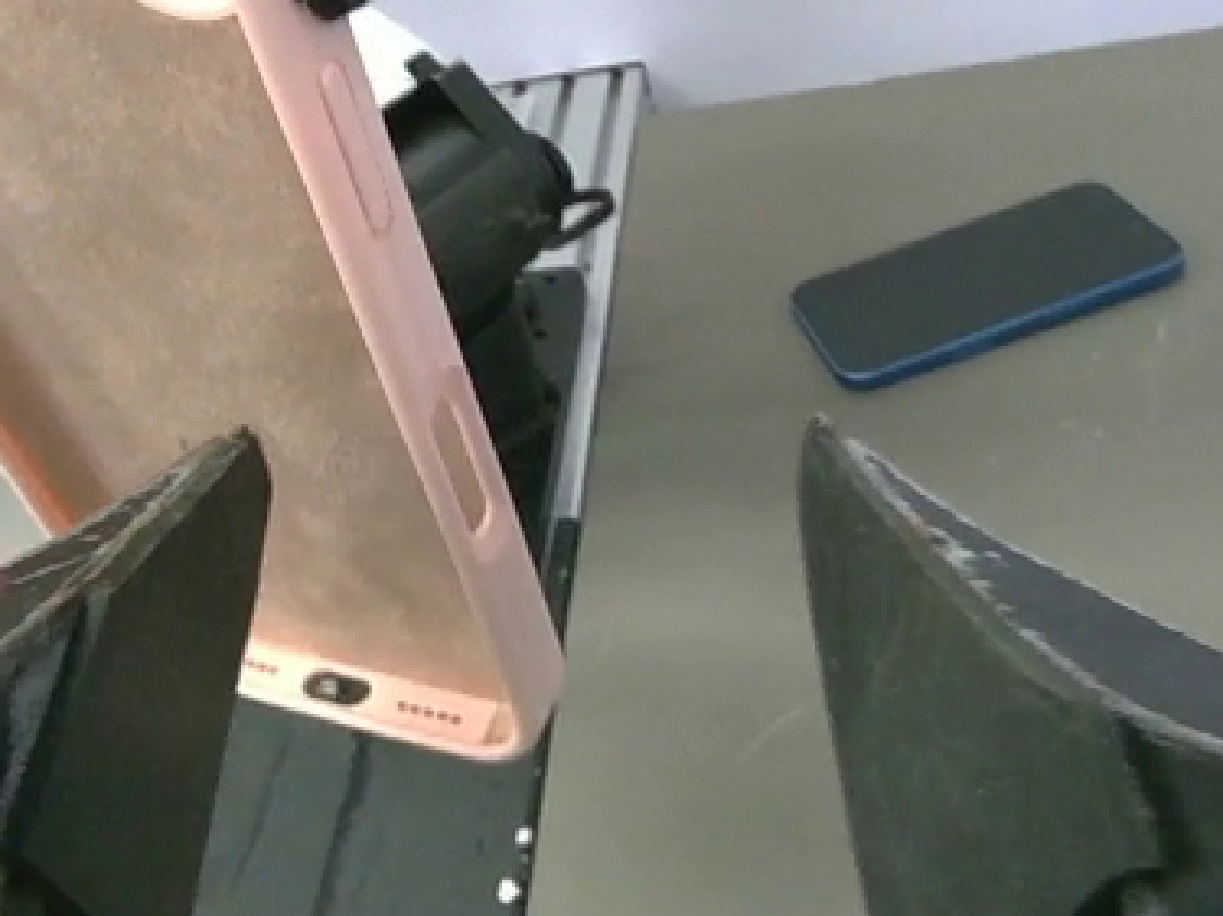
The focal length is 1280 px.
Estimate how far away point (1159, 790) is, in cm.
6.5
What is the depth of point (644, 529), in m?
0.464
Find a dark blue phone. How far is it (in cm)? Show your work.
Position in the image: (993, 281)
Edge pixels: (813, 346), (1153, 222)
Span in pixels = sqrt((1153 - 813)^2 + (346 - 222)^2) = 362 px
Physical span: about 15.0 cm
Depth = focal length * physical span / span in pixels = 1280 * 15.0 / 362 = 53.0 cm
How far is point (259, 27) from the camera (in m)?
0.105
